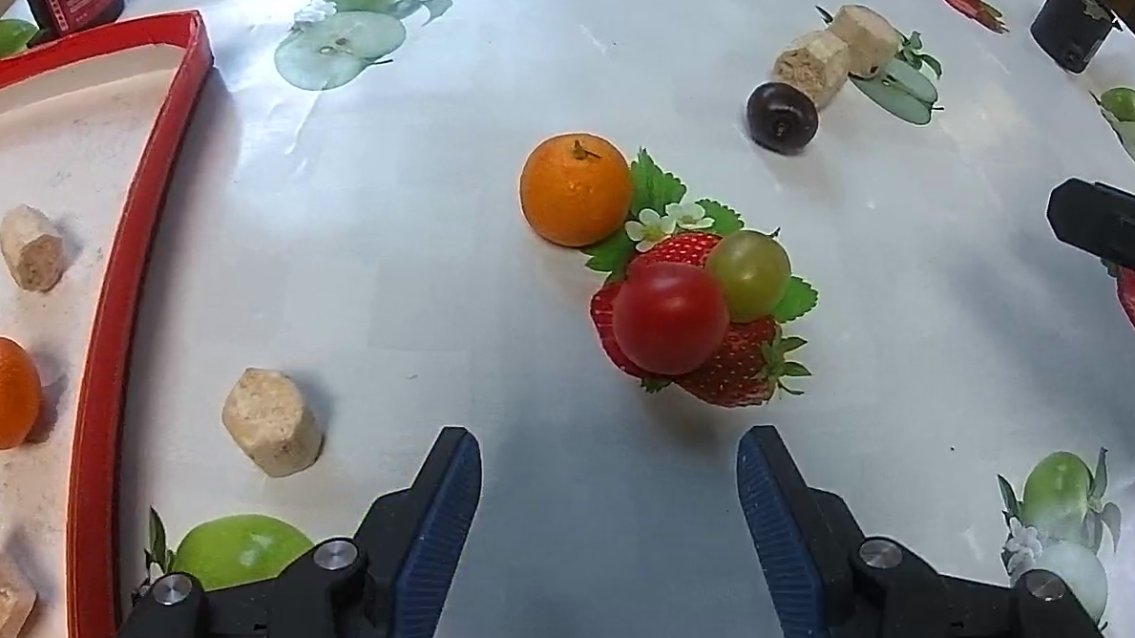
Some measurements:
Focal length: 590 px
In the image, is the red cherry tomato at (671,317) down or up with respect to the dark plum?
down

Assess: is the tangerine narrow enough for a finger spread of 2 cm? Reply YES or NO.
NO

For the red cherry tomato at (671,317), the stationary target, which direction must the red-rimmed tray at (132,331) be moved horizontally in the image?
right

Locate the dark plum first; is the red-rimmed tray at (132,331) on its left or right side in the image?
left

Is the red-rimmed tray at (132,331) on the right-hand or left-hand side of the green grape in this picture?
left

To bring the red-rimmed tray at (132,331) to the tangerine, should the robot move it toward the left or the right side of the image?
right

